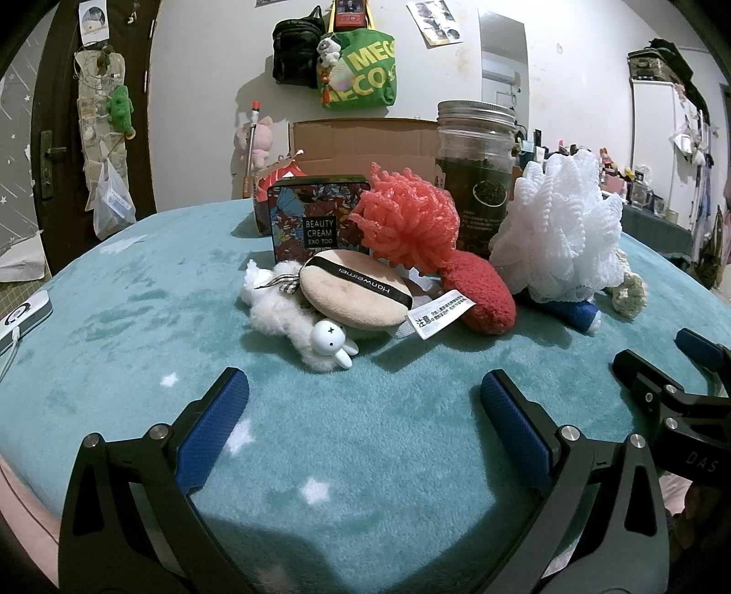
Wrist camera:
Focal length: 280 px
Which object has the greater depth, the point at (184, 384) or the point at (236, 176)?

point at (236, 176)

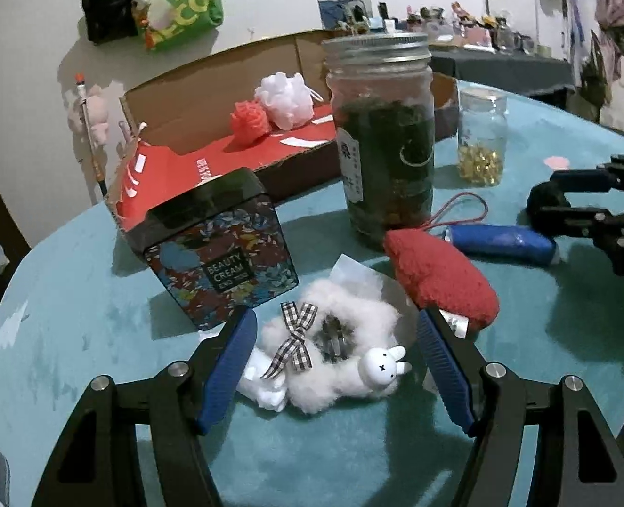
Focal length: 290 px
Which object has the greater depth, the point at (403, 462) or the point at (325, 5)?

point at (325, 5)

